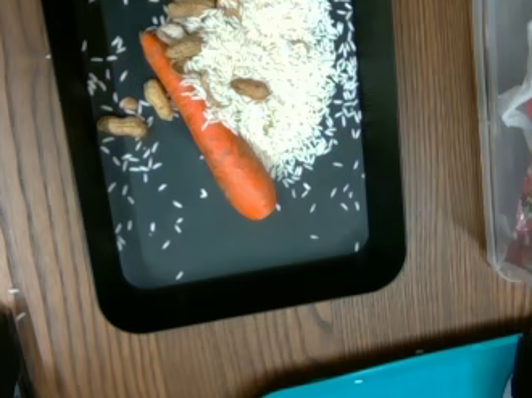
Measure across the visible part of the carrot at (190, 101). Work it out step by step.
Physical size ≈ 12.8 cm
Edges: (145, 33), (267, 215)
Size in pixels = √((267 - 145)² + (215 - 33)²) = 219 px
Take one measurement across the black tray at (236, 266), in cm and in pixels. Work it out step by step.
Physical size ≈ 20.5 cm
Edges: (61, 102), (394, 78)
Size in pixels = √((394 - 61)² + (102 - 78)²) = 334 px
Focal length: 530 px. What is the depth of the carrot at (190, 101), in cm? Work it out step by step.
Depth = focal length · physical size / size in pixels = 530 · 12.8 / 219 = 31.0 cm
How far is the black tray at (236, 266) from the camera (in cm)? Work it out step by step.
Depth = focal length · physical size / size in pixels = 530 · 20.5 / 334 = 32.5 cm
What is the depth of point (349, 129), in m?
0.34
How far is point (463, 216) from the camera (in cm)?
36.8
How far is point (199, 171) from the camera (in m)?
0.33
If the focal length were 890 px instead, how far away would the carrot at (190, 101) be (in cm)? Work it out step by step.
Depth = focal length · physical size / size in pixels = 890 · 12.8 / 219 = 52.0 cm
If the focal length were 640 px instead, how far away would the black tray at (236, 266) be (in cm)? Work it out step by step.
Depth = focal length · physical size / size in pixels = 640 · 20.5 / 334 = 39.3 cm
